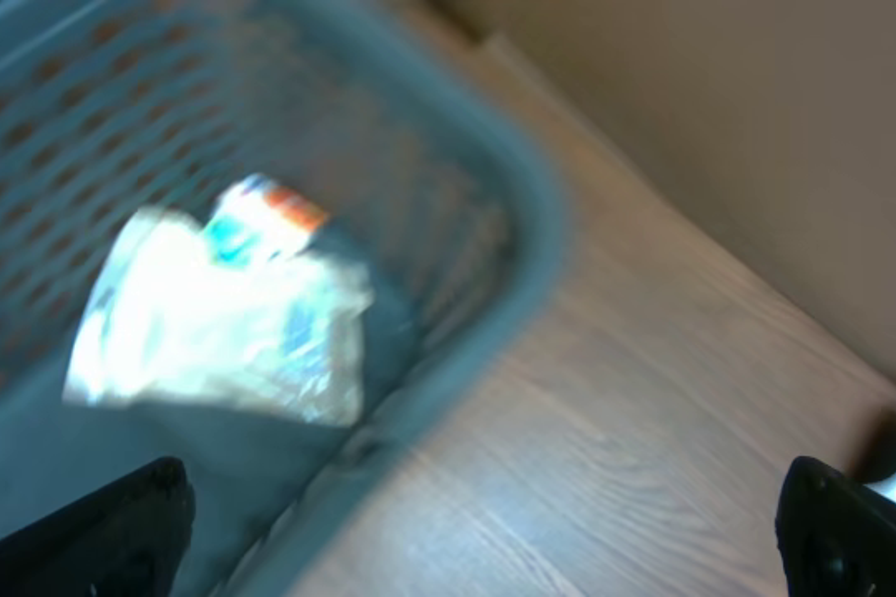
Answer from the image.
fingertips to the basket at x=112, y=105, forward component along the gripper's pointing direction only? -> Close to 28.6 cm.
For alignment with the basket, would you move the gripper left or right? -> For the basket, it's left.
